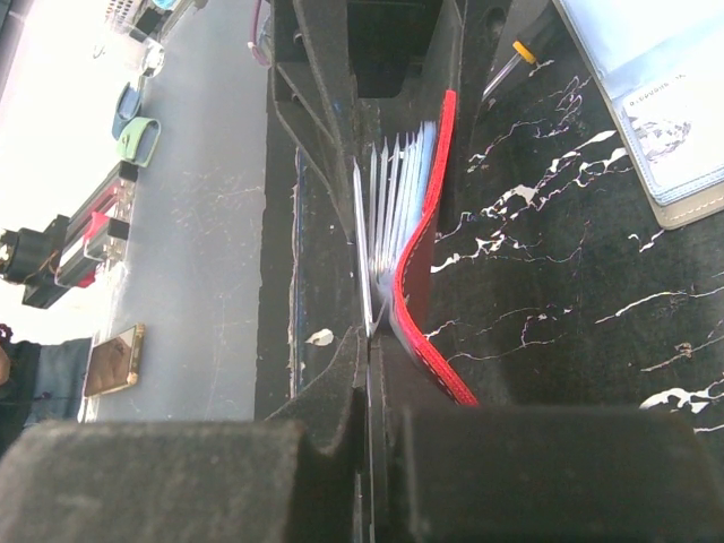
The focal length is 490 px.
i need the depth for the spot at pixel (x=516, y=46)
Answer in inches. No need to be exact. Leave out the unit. 11
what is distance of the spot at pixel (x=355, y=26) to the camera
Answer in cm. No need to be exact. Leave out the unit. 20
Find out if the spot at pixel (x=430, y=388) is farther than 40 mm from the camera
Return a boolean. True
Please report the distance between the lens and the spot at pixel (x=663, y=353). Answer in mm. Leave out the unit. 205
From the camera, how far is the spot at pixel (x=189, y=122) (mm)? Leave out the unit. 711
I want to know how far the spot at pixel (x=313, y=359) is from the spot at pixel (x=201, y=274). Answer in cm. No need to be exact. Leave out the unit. 23
